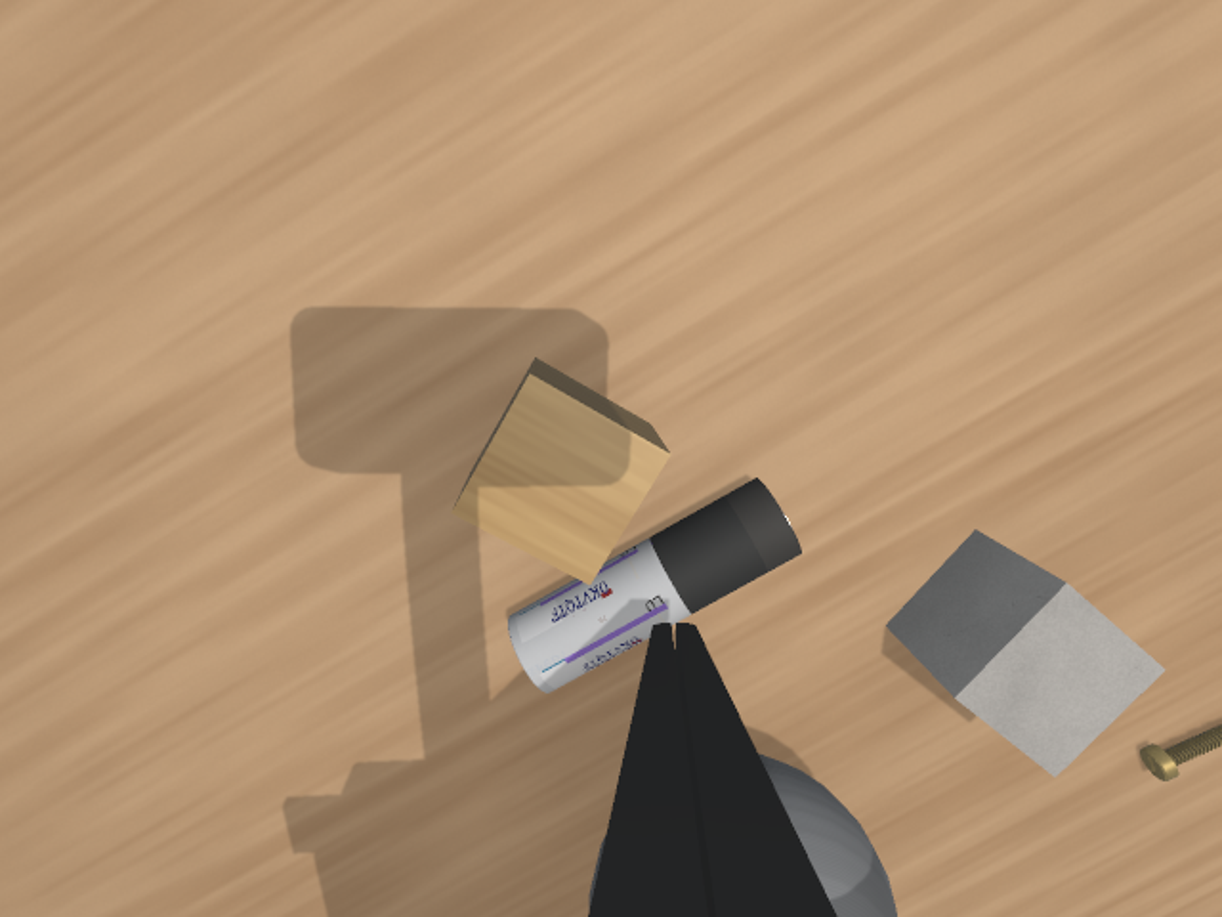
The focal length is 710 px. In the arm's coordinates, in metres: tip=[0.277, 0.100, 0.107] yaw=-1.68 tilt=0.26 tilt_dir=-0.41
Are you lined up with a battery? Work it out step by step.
Battery: at (653, 585)
Spot straight below the gripper: (659, 597)
Gap right in the image: about -0.001 m
Gap up in the image: about 0.003 m
Image right, in the arm's axes = (cos(yaw), sin(yaw)) = (cos(-1.68), sin(-1.68)) = (-0.109, -0.994)
Image up, in the arm's axes = (-sin(yaw), cos(yaw)) = (0.994, -0.109)
Move = gap right * image right + gap up * image up = -0.001 * (-0.109, -0.994) + 0.003 * (0.994, -0.109) = (0.003, 0.001) m
Target = tip + move = (0.277, 0.100) + (0.003, 0.001) = (0.280, 0.101) m
Distance to move = sqrt(0.003^2 + 0.001^2) = 0.003 m
Lined up (within 0.02 m)? 0.003 < 0.02, so yes
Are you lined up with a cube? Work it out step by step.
Cube: at (562, 472)
Spot straight below the gripper: (659, 597)
Gap right in the image: about -0.022 m
Gap up in the image: about 0.034 m
Image right, in the arm's axes = (cos(yaw), sin(yaw)) = (cos(-1.68), sin(-1.68)) = (-0.109, -0.994)
Image up, in the arm's axes = (-sin(yaw), cos(yaw)) = (0.994, -0.109)
Move = gap right * image right + gap up * image up = -0.022 * (-0.109, -0.994) + 0.034 * (0.994, -0.109) = (0.036, 0.018) m
Target = tip + move = (0.277, 0.100) + (0.036, 0.018) = (0.313, 0.118) m
Distance to move = sqrt(0.036^2 + 0.018^2) = 0.040 m
Lined up (within 0.02 m)? 0.040 >= 0.02, so no
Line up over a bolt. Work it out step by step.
Bolt: at (1179, 753)
Spot straight below the gripper: (659, 597)
Gap right in the image: about 0.151 m
Gap up in the image: about -0.062 m
Image right, in the arm's axes = (cos(yaw), sin(yaw)) = (cos(-1.68), sin(-1.68)) = (-0.109, -0.994)
Image up, in the arm's axes = (-sin(yaw), cos(yaw)) = (0.994, -0.109)
Move = gap right * image right + gap up * image up = 0.151 * (-0.109, -0.994) + (-0.062) * (0.994, -0.109) = (-0.078, -0.143) m
Target = tip + move = (0.277, 0.100) + (-0.078, -0.143) = (0.199, -0.043) m
Distance to move = sqrt((-0.078)^2 + (-0.143)^2) = 0.163 m
Lined up already (within 0.02 m)? 0.163 >= 0.02, so no
